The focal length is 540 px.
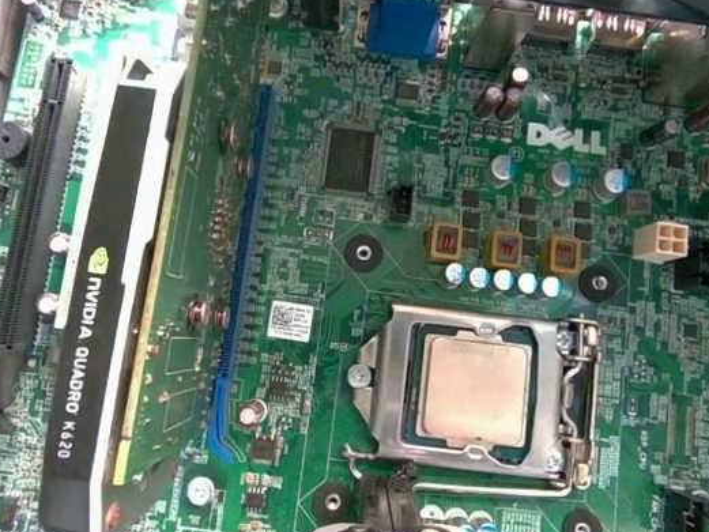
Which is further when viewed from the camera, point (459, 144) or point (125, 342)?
point (459, 144)

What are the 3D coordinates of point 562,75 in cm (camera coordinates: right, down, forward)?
(6.9, -6.3, 18.1)

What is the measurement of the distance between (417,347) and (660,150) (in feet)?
0.34

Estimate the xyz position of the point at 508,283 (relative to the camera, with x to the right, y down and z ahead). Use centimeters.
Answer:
(4.6, 0.5, 16.2)

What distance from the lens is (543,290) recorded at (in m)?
0.16

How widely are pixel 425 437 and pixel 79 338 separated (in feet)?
0.34

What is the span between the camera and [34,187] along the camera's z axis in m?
0.16

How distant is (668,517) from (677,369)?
4.4 cm

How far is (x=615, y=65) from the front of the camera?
18.2cm

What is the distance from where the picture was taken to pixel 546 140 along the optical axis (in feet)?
0.58

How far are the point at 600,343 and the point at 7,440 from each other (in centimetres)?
18.2

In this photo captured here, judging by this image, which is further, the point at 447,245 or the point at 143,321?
the point at 447,245

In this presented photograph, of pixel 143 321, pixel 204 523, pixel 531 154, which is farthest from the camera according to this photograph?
pixel 531 154

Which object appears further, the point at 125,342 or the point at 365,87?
the point at 365,87

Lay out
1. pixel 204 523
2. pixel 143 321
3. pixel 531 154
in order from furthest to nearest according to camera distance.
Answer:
1. pixel 531 154
2. pixel 204 523
3. pixel 143 321

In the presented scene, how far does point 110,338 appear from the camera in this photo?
9.4 centimetres

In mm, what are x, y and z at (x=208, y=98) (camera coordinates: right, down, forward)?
(-30, -34, 110)

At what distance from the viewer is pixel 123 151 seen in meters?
0.10

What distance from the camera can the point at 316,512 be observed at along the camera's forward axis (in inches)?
6.22

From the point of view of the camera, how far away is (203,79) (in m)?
0.11

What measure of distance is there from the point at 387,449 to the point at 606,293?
0.08 metres

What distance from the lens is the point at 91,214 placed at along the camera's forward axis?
97 mm

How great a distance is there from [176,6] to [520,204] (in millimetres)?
130
